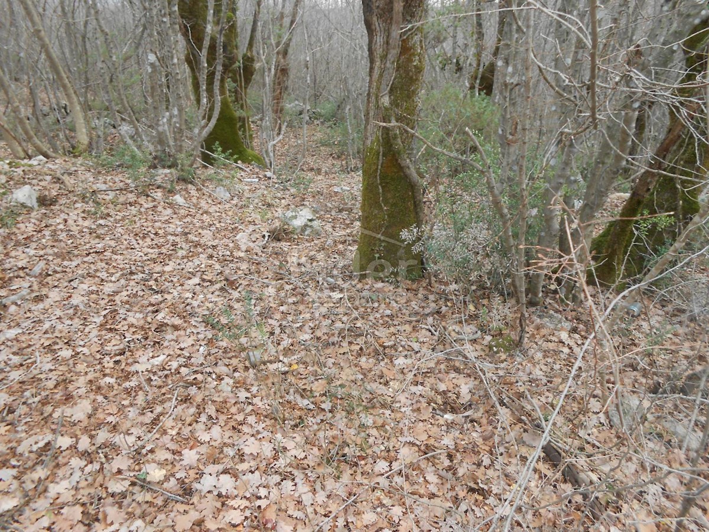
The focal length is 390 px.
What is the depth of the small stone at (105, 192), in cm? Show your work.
Opposite edges: (93, 190), (116, 193)
Actual span ≈ 37.9 cm
Span in the image = √((116 - 93)² + (193 - 190)²) = 23 px
Distance from the camera = focal length × actual span / span in the image = 390 × 37.9 / 23 = 642.7 cm
